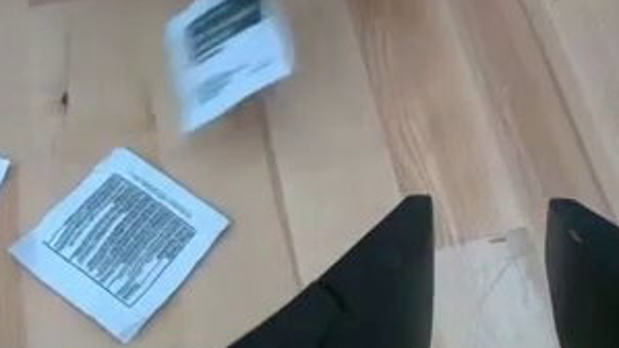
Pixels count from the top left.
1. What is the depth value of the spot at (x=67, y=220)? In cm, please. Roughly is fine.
26 cm or so.
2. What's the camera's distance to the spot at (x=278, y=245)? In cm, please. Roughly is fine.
The spot at (x=278, y=245) sits about 25 cm away.
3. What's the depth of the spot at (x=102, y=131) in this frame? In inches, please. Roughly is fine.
That's 11 in.
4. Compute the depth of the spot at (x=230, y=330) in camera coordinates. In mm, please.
It's about 241 mm away.
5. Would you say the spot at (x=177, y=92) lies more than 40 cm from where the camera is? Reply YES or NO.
NO
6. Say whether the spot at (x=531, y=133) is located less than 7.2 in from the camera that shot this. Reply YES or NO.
NO
